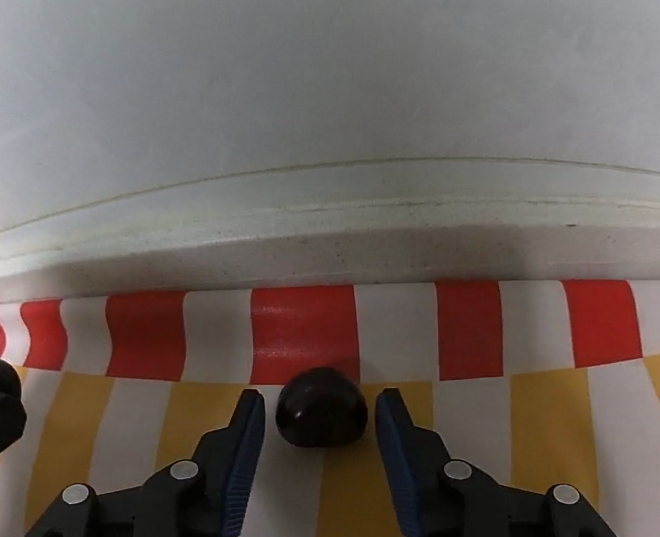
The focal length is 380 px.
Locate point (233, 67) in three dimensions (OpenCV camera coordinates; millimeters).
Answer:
(-30, -64, 104)

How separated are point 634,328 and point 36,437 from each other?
28.9 cm

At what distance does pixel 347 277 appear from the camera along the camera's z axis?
0.147 metres

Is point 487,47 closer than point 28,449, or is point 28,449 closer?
point 487,47

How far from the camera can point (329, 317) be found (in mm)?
146

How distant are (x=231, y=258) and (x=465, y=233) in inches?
3.54

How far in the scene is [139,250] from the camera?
14.2cm

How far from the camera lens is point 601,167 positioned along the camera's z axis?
0.123m

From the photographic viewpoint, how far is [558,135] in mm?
116

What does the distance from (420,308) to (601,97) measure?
0.111 meters

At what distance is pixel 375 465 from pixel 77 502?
0.311 feet

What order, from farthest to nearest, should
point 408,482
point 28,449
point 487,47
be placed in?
1. point 28,449
2. point 487,47
3. point 408,482

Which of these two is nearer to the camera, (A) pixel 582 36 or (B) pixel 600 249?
(A) pixel 582 36

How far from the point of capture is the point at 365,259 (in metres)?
0.142

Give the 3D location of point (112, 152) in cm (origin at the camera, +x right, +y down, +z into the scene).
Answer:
(-8.3, -4.7, 12.3)

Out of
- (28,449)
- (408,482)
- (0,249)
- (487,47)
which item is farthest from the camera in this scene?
(0,249)

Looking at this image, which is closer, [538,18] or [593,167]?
[538,18]

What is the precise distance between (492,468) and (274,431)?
8.1 cm

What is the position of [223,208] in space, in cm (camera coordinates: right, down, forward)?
(-4.1, -2.4, 14.0)

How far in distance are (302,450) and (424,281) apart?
0.080 meters

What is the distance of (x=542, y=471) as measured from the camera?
0.341 ft

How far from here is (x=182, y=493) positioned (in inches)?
2.53

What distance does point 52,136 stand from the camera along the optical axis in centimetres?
11.3
